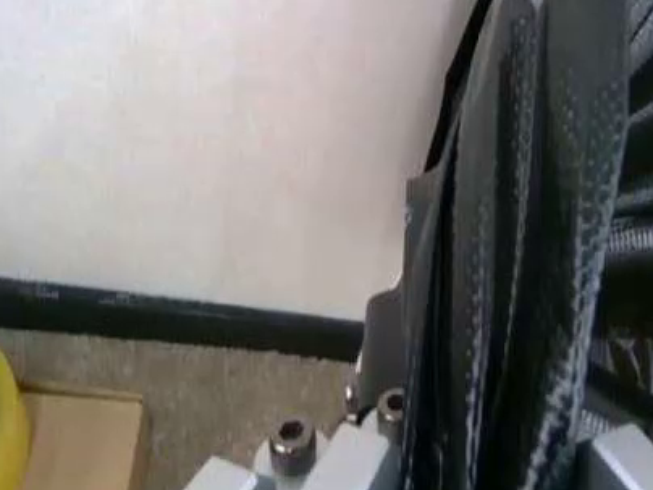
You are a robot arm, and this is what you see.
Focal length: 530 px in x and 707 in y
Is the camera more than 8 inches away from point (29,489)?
yes

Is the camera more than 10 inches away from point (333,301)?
yes

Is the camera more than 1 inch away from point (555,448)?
yes

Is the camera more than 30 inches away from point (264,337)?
no

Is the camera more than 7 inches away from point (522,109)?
no

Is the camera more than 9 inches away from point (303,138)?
yes

